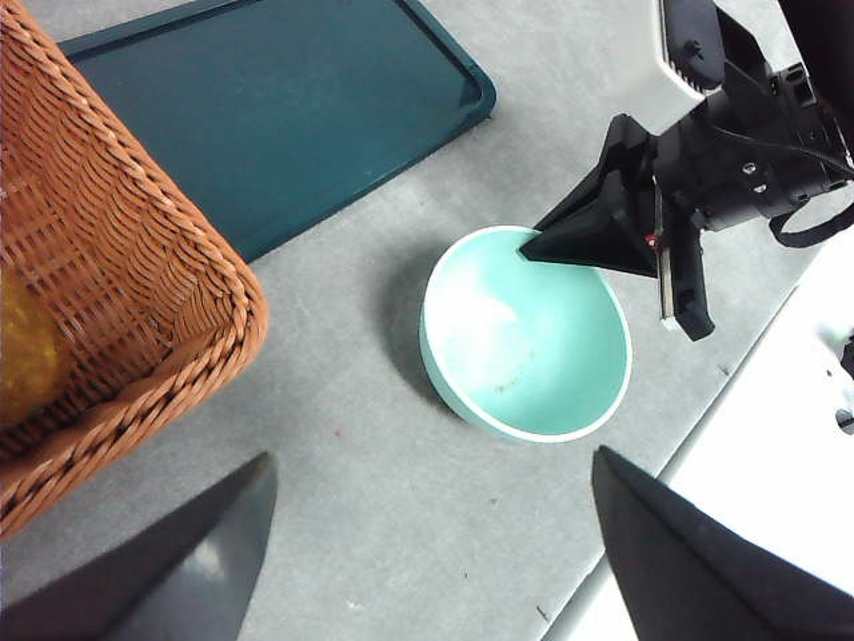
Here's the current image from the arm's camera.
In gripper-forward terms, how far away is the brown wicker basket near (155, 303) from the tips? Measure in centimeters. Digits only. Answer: 17.1
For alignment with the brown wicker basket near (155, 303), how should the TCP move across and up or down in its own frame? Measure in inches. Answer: left by 5.4; down by 0.9
